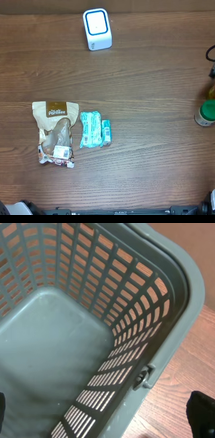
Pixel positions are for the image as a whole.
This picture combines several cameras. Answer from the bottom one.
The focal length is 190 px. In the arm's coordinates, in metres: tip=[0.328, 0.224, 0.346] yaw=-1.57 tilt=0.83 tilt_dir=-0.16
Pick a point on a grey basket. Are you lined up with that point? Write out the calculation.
Grey basket: pixel (183, 288)
Going straight down, the gripper lands at: (64, 402)
Gap right in the image ≈ 0.117 m
Gap up in the image ≈ 0.124 m
Image right, in the arm's axes = (cos(yaw), sin(yaw)) = (cos(-1.57), sin(-1.57)) = (0.001, -1.000)
Image up, in the arm's axes = (-sin(yaw), cos(yaw)) = (1.000, 0.001)
Move = gap right × image right + gap up × image up = 0.117 × (0.001, -1.000) + 0.124 × (1.000, 0.001) = (0.124, -0.117) m
Target = tip + move = (0.328, 0.224) + (0.124, -0.117) = (0.452, 0.107) m
Distance to move = √(0.124² + (-0.117)²) = 0.170 m
Lined up (within 0.02 m)? 0.170 ≥ 0.02, so no
